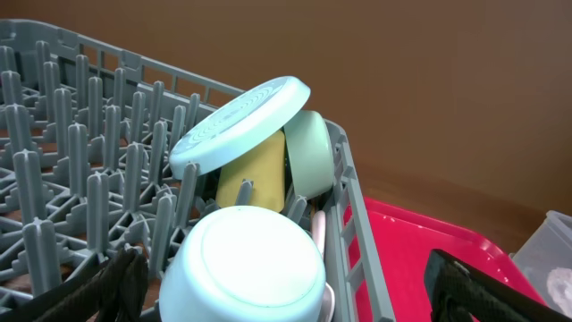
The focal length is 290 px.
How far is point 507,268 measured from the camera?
16.98 inches

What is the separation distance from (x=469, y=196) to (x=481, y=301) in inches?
26.75

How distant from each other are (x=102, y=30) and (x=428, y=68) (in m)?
0.624

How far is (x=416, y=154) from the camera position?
0.645 metres

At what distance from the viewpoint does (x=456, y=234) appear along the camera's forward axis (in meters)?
0.471

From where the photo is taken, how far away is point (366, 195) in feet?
1.635

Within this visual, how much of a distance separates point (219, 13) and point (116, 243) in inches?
17.00

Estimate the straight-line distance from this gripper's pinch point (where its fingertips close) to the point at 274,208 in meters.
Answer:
0.208

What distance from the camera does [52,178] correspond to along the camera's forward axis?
29.4 centimetres

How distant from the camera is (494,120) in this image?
1.956 feet

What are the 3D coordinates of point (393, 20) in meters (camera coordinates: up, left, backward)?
(0.252, -0.191, -0.511)

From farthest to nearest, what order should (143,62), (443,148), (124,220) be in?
(443,148)
(143,62)
(124,220)

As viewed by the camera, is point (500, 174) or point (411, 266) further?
point (500, 174)

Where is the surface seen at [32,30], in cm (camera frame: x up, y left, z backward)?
(18.4, 35.6, -40.4)

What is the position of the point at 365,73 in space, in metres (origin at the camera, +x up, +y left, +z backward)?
(0.171, -0.153, -0.561)

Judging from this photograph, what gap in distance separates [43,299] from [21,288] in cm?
21.2

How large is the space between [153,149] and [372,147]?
46.9cm

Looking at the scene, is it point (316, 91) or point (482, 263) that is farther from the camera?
point (316, 91)

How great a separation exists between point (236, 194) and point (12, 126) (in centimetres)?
20.9

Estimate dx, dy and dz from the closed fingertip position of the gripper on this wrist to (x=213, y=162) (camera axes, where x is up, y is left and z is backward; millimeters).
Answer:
(33, 66, -173)

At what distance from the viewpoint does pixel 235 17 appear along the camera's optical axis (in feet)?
1.709

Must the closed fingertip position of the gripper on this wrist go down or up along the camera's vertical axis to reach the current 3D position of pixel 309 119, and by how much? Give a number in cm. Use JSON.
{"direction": "up", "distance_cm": 8.0}

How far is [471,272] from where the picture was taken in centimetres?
7.4

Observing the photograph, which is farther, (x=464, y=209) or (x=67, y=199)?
(x=464, y=209)

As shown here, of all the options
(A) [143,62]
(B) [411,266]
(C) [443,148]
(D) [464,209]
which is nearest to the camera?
(B) [411,266]

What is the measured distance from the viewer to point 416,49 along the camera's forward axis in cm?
53.4

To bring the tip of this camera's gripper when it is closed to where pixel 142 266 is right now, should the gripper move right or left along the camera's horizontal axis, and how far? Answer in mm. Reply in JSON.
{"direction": "left", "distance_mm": 46}
